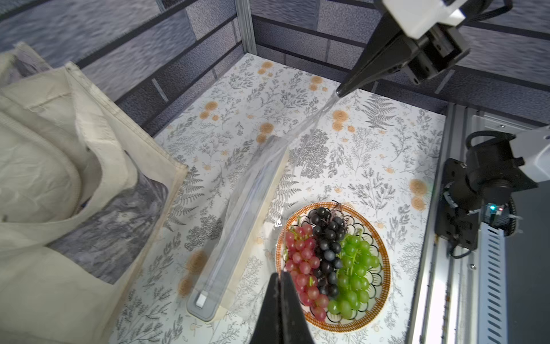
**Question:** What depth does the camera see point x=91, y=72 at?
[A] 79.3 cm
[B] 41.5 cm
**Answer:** B

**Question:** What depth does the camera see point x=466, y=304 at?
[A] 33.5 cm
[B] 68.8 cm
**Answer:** A

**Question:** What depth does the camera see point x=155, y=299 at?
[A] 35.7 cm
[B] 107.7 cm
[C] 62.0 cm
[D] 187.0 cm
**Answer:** A

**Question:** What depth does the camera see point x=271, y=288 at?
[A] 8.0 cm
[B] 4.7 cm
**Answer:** A

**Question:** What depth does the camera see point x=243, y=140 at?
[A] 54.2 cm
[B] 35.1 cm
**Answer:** A

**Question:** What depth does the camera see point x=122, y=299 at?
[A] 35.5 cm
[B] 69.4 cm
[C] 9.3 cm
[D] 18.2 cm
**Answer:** A

